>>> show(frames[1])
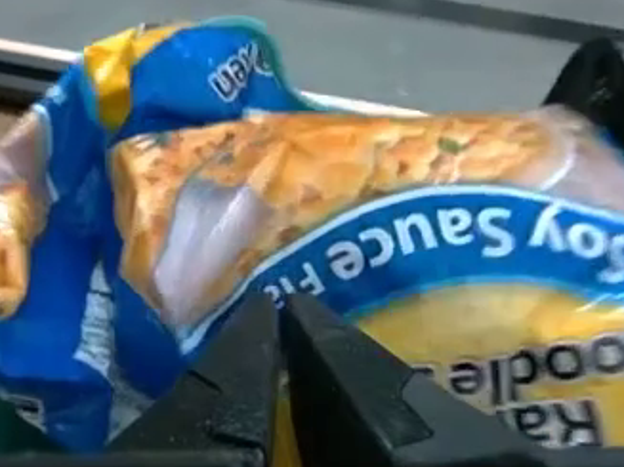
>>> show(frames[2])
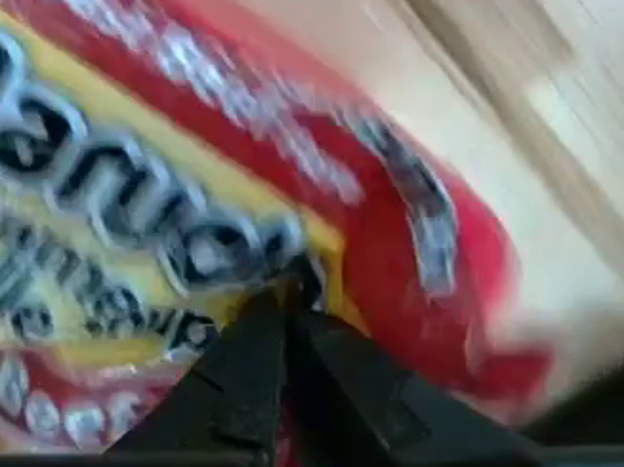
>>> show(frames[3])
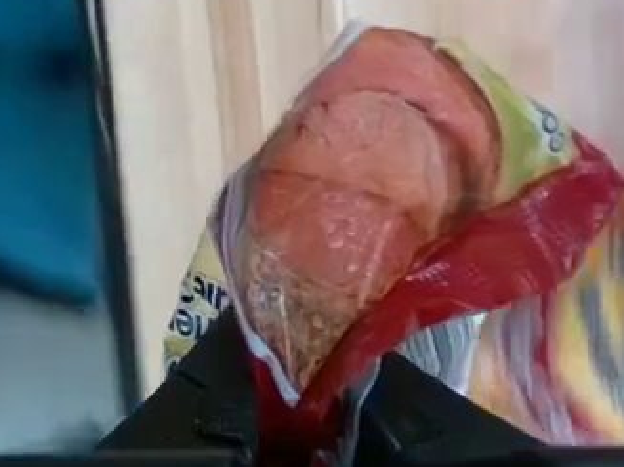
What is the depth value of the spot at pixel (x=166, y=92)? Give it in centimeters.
approximately 34.2 cm

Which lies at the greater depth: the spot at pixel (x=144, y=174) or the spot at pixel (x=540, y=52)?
the spot at pixel (x=144, y=174)

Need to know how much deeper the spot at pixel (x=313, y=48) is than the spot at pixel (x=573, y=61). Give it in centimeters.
approximately 4.4 cm

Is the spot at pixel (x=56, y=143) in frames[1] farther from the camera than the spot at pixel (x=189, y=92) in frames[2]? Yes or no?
yes

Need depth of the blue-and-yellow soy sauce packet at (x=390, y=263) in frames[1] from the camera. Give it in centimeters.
approximately 11.2 cm

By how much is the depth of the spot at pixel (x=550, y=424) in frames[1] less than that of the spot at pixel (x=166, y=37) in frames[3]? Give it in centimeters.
23.8 cm

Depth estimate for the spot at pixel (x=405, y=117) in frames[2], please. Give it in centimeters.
approximately 16.0 cm

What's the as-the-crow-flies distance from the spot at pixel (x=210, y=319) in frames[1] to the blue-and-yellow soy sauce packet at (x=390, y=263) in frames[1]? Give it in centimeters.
approximately 3.3 cm

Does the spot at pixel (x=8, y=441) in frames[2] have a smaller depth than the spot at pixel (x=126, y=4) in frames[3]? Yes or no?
yes

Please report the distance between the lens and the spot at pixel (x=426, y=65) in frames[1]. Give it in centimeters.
approximately 140.2 cm

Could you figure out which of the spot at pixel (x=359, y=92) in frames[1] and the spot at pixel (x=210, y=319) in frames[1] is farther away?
the spot at pixel (x=359, y=92) in frames[1]

